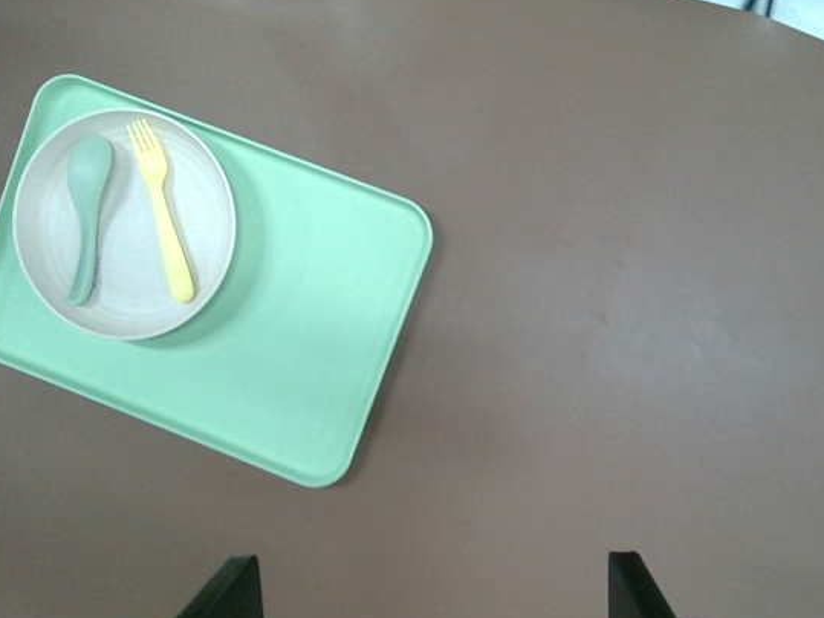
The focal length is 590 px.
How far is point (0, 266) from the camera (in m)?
0.531
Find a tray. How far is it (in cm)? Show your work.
Location: (318, 331)
Opposite edges: (140, 418), (246, 139)
Span in pixels = sqrt((246 - 140)**2 + (418 - 139)**2) = 298 px
True span ~ 26.8 cm
Depth = focal length * true span / span in pixels = 590 * 26.8 / 298 = 53.1 cm
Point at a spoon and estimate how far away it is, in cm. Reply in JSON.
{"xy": [86, 208], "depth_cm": 50.9}
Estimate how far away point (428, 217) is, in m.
0.517
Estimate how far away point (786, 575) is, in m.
0.508
